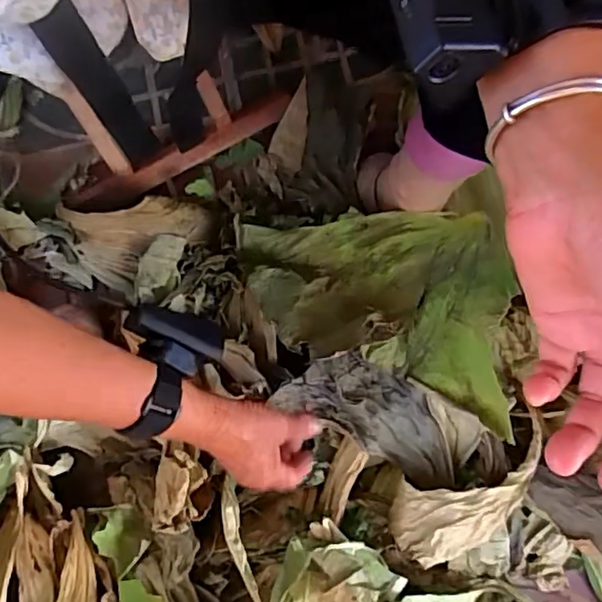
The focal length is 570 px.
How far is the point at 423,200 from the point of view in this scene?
600 millimetres

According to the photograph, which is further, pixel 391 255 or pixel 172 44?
pixel 391 255

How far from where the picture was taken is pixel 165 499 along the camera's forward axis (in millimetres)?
523

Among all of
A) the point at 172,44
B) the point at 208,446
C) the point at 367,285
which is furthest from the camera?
the point at 367,285

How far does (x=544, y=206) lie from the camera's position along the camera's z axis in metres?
0.220

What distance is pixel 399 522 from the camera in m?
0.554

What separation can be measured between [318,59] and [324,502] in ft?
1.812

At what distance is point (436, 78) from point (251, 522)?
469 mm

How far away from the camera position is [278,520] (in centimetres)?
56.3

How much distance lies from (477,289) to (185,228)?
0.328 meters

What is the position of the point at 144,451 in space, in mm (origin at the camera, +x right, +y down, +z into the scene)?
(-166, 160, 610)

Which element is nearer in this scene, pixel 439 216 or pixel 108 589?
pixel 108 589

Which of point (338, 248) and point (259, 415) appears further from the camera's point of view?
point (338, 248)

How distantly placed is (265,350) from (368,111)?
1.093ft

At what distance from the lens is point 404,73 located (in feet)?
2.475

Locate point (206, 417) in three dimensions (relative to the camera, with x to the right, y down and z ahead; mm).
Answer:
(-70, 86, 422)

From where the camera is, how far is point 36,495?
57.3 cm

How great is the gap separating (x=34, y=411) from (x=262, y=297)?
0.944 feet

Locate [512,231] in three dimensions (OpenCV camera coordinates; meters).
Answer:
(0.088, -0.029, 0.238)

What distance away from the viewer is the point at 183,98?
70.4 cm

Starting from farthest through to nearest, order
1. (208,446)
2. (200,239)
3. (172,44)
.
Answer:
1. (200,239)
2. (208,446)
3. (172,44)

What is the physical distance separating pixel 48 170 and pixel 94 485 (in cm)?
39.2

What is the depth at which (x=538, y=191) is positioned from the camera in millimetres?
222
